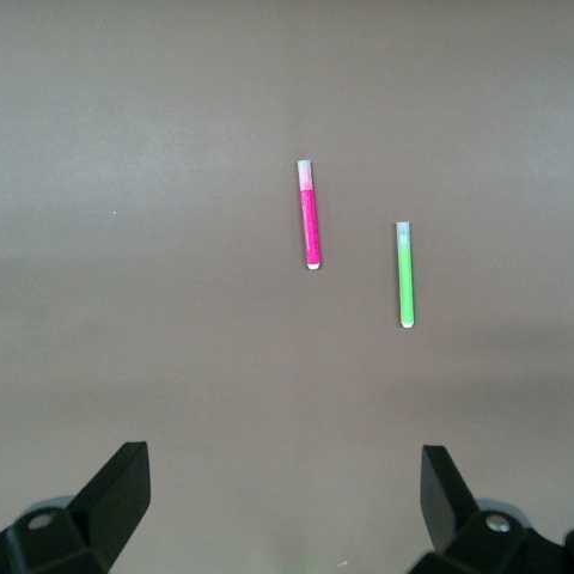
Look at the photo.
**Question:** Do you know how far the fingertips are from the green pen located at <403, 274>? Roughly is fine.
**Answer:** roughly 439 mm

